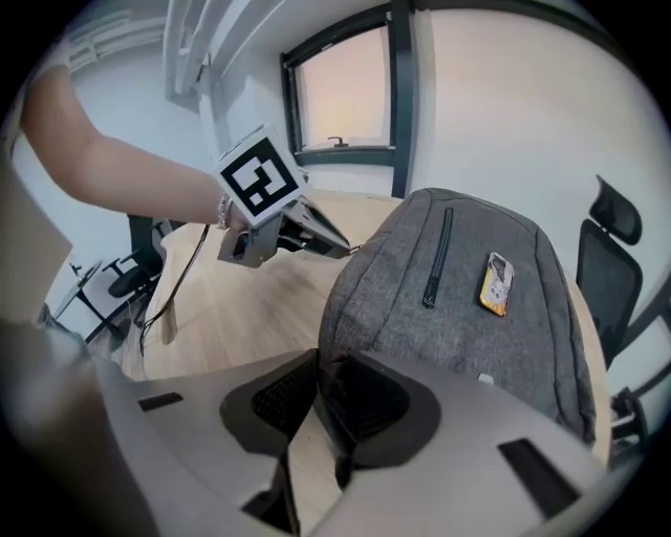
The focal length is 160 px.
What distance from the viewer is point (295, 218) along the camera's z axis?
152 mm

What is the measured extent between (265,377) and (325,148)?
124.6 cm

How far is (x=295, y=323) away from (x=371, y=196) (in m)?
0.561

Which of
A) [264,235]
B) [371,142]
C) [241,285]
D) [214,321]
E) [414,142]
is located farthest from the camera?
[371,142]

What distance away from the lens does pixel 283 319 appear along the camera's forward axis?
185 millimetres

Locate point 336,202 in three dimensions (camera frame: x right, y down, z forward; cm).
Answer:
(0.6, -24.2, 52.5)

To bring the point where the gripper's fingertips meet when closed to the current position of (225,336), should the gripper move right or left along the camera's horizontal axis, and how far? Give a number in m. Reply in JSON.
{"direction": "left", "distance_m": 0.128}

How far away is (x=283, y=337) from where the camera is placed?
0.548 ft

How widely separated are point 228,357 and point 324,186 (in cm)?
121.3

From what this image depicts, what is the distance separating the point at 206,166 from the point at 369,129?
154.1 centimetres

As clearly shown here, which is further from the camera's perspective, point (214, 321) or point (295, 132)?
point (295, 132)

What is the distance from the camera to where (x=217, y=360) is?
0.469ft

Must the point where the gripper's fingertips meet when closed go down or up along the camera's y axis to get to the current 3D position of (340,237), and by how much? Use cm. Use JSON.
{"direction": "up", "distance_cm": 10.3}

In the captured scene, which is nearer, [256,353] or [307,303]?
[256,353]

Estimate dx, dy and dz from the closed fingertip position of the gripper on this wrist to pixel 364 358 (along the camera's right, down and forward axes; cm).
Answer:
(2.6, 0.0, -1.7)

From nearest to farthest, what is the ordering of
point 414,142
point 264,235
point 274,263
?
1. point 264,235
2. point 274,263
3. point 414,142

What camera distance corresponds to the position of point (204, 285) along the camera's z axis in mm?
241

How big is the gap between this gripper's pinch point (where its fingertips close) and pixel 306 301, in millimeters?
104

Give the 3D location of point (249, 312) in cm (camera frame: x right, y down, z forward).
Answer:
(-11.4, 5.3, 19.5)

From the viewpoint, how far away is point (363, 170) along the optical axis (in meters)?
0.826

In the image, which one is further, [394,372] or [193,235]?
[193,235]

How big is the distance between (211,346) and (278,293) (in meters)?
0.114

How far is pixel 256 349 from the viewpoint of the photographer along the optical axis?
0.155m

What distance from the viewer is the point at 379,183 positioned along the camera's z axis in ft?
2.645

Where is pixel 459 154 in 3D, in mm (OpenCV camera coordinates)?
(554, -520, 492)

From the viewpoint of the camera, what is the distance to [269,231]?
5.76 inches

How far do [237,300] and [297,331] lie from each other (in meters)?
0.111
